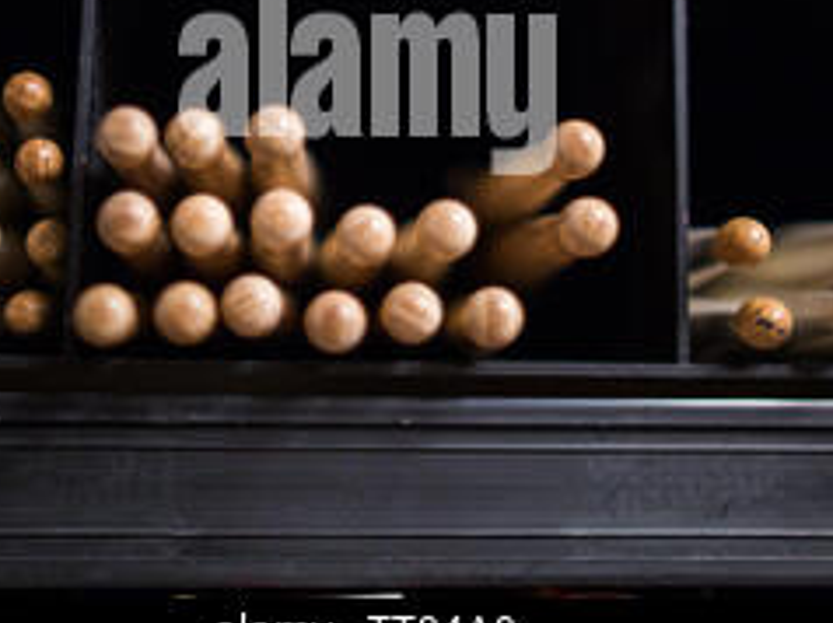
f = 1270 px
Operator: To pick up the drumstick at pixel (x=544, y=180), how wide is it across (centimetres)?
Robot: About 1.2 cm
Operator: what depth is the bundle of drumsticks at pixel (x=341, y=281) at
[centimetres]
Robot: About 29.4 cm
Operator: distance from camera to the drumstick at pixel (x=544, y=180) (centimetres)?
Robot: About 30.0 cm
